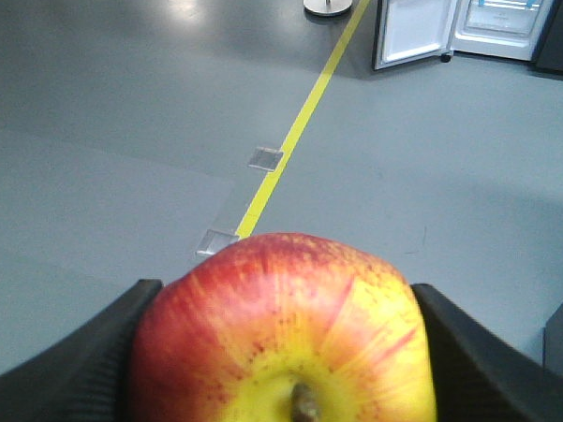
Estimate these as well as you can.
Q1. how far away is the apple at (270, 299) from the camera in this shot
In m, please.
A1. The apple at (270, 299) sits 0.1 meters from the camera.

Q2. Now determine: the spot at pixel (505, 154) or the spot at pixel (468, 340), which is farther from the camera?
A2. For the spot at pixel (505, 154) versus the spot at pixel (468, 340), the deeper object is the spot at pixel (505, 154).

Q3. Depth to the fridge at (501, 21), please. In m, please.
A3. In this image, the depth of the fridge at (501, 21) is roughly 2.1 meters.

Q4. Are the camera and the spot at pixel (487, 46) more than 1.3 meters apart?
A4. Yes.

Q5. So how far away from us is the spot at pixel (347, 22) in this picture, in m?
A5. The distance from the camera to the spot at pixel (347, 22) comes out to 2.5 meters.

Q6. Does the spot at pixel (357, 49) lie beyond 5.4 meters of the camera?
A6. No.

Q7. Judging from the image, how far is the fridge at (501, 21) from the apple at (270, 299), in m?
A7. The apple at (270, 299) lies at a distance from the fridge at (501, 21) of about 2.4 meters.

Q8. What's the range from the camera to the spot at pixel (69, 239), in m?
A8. The range from the camera to the spot at pixel (69, 239) is 1.7 meters.

